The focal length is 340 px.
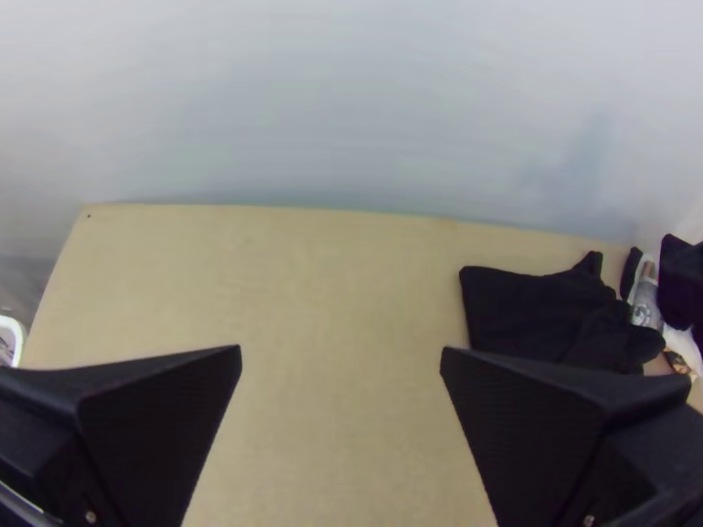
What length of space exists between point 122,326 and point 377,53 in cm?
44.1

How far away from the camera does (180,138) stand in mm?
385

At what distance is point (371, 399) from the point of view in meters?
0.334

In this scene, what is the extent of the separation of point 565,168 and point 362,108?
377mm

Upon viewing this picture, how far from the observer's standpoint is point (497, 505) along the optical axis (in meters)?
0.066

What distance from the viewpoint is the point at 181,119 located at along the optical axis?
365 millimetres

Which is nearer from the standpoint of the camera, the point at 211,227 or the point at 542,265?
the point at 211,227

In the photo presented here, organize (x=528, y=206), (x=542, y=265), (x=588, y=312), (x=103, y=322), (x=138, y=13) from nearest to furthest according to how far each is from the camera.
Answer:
(x=138, y=13)
(x=103, y=322)
(x=588, y=312)
(x=542, y=265)
(x=528, y=206)

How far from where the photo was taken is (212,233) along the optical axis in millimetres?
433

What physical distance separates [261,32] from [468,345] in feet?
1.446

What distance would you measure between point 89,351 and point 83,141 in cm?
29.4

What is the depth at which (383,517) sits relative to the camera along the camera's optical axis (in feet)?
0.847

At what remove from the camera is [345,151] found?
445 mm

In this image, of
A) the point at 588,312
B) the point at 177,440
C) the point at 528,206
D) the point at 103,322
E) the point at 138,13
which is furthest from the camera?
the point at 528,206

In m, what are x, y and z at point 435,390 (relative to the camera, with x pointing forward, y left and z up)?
(0.350, -0.095, -0.142)

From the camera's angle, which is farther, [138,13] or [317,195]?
[317,195]

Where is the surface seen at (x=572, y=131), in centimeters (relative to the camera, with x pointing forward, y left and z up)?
(42.9, -35.9, 21.5)

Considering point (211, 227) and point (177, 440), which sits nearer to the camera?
point (177, 440)

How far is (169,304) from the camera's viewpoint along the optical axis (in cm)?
36.0

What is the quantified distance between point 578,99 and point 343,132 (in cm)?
36.8

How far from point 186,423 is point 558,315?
1.568 ft

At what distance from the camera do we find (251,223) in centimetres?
45.4

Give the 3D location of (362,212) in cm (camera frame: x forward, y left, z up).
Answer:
(50.0, -1.7, 7.7)
